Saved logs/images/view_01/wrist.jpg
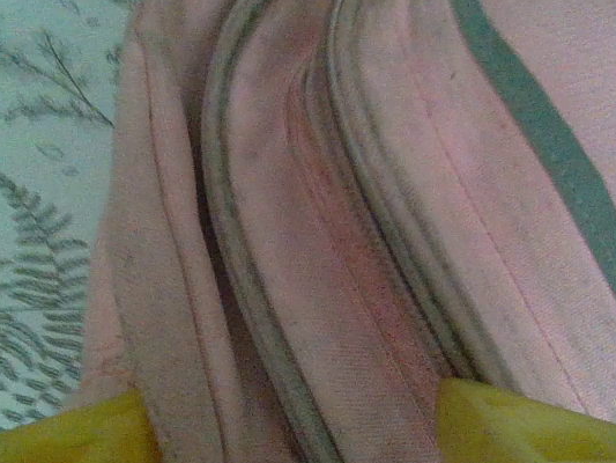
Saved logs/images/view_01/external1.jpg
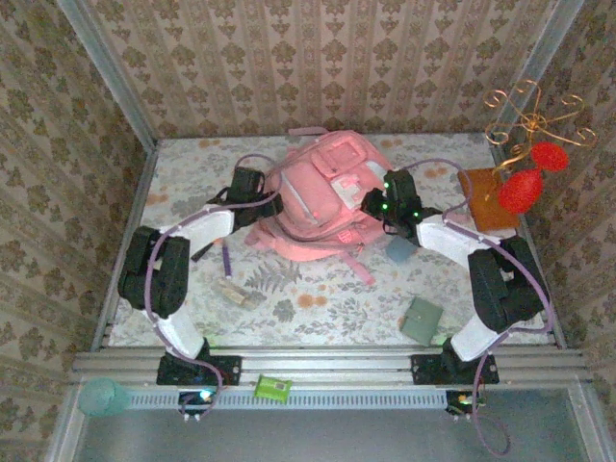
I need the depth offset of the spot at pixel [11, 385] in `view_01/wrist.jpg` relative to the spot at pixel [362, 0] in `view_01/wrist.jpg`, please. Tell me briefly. Just about 30 mm.
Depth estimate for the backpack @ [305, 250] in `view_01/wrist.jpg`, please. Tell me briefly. 106 mm.
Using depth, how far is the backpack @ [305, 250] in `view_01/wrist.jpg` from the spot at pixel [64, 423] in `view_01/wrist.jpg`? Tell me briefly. About 59 mm.
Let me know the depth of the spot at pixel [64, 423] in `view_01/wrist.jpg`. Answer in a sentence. The depth is 73 mm.
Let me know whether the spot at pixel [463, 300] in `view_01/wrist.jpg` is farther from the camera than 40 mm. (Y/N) Y
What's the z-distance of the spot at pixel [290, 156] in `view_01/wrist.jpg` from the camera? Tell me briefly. 111 mm.
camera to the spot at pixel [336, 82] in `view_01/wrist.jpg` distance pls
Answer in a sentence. I'd estimate 102 mm.
